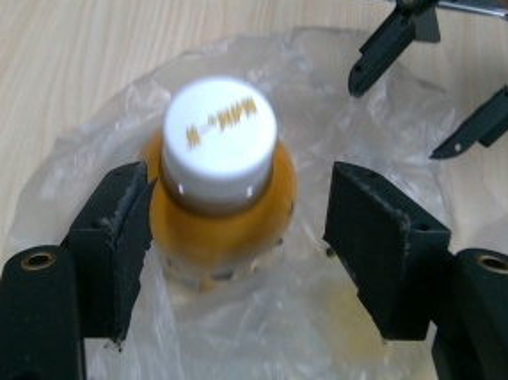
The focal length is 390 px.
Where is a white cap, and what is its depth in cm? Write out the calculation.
Pixel: (221, 119)
Edge pixels: (219, 77), (219, 203)
Size in pixels = 203 - 77 = 126 px
Actual size ≈ 3.4 cm
Distance = focal length × actual size / size in pixels = 390 × 3.4 / 126 = 10.5 cm
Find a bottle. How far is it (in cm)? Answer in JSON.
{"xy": [215, 155], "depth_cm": 9.4}
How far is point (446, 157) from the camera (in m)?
0.168
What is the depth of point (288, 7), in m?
0.330
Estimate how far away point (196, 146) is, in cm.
9.5
